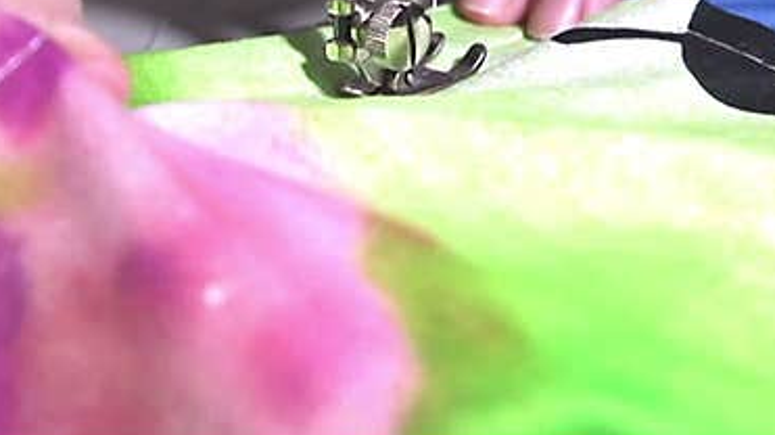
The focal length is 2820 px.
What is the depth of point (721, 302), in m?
0.376
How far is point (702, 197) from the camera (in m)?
0.389
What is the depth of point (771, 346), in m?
0.372
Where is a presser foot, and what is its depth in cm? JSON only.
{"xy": [391, 47], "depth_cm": 45.3}
